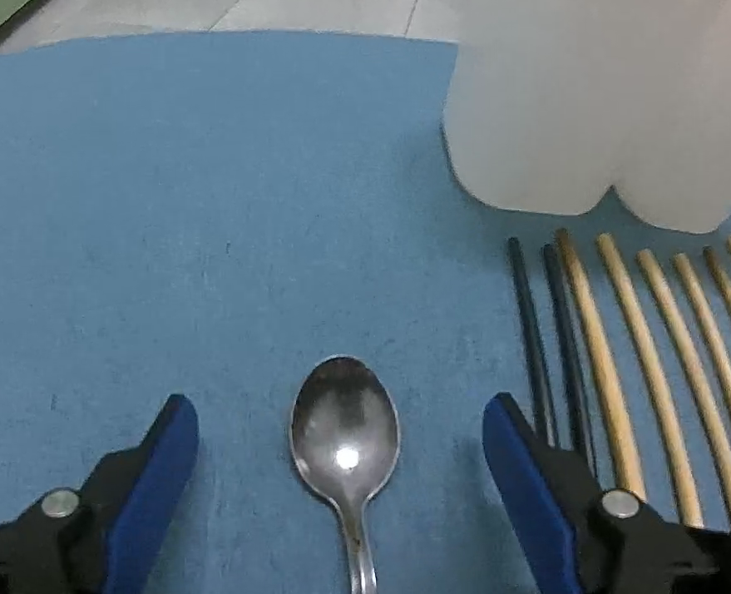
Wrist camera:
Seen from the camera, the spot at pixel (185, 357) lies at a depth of 13.9 centimeters.
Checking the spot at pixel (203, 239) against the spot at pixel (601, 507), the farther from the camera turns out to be the spot at pixel (203, 239).
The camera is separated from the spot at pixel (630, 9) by 10.7 centimeters.
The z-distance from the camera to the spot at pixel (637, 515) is 7.0 centimeters.
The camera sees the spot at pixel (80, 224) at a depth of 15.9 centimeters.
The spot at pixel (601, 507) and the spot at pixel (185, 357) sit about 11.3 centimeters from each other.
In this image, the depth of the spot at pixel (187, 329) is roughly 14.4 centimeters.
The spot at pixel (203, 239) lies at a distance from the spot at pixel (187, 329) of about 3.4 centimeters.
